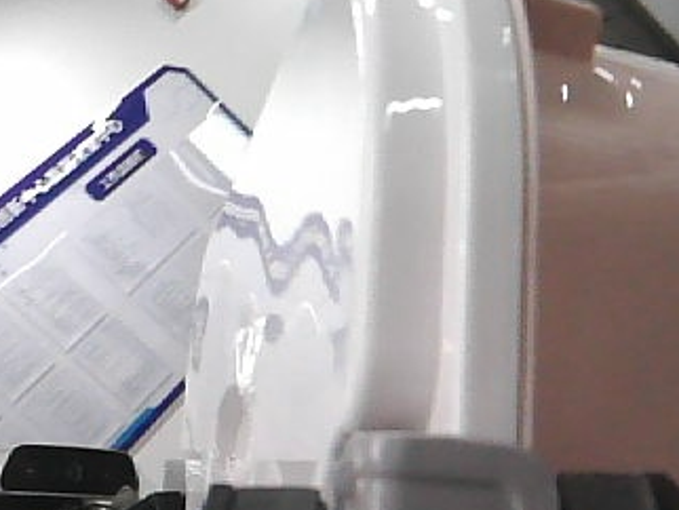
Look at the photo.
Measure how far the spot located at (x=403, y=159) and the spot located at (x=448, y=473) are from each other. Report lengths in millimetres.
~45mm
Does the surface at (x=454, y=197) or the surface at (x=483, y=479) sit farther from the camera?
The surface at (x=454, y=197) is more distant.
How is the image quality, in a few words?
Blurry, with bright glare and reflections
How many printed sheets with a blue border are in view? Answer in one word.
One
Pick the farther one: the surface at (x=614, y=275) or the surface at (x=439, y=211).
The surface at (x=614, y=275) is farther.
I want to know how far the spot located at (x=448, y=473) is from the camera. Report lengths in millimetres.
Around 100mm.
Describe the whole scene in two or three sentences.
A glossy white object with a smooth, rounded edge fills the middle of the view, with a shiny pinkish-brown surface to its right. On the left, a printed sheet with a blue border lies on a white surface. Dark and grey parts, probably belonging to the gripper, run along the bottom edge.
